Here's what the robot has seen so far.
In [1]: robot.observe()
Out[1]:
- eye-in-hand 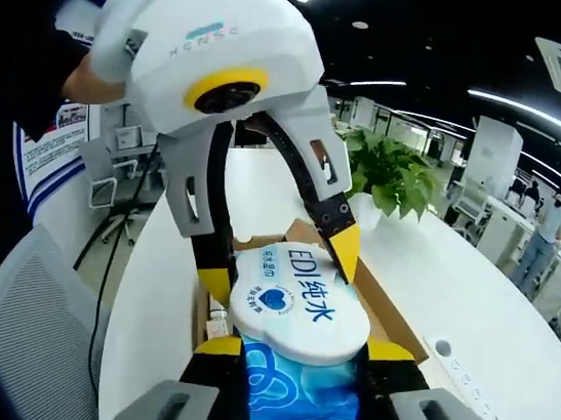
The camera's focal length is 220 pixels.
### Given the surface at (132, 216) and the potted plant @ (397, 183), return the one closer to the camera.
potted plant @ (397, 183)

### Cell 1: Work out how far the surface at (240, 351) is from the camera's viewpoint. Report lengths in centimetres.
7.7

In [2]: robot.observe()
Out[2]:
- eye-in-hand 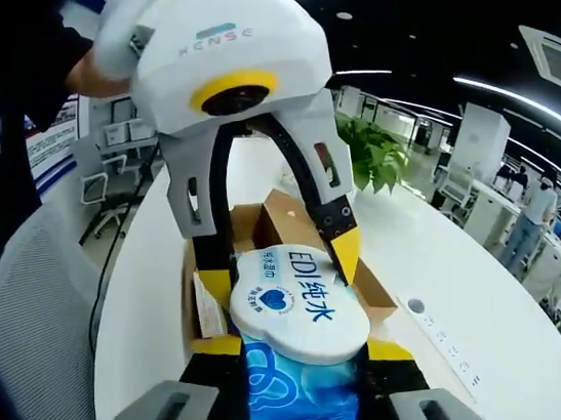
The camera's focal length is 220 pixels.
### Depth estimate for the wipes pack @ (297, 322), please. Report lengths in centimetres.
9.1

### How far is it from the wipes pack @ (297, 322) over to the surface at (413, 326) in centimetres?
35.0

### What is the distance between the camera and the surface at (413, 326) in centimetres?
29.8

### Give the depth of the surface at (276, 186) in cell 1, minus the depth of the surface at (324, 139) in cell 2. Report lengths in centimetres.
79.9

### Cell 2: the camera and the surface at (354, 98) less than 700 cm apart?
Yes

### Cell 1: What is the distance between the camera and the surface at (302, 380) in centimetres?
7.1

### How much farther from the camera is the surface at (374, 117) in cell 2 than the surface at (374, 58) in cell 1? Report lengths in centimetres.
205.4

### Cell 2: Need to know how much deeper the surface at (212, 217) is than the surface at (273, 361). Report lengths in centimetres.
4.1

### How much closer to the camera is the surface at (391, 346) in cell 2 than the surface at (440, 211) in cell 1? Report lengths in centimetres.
302.3

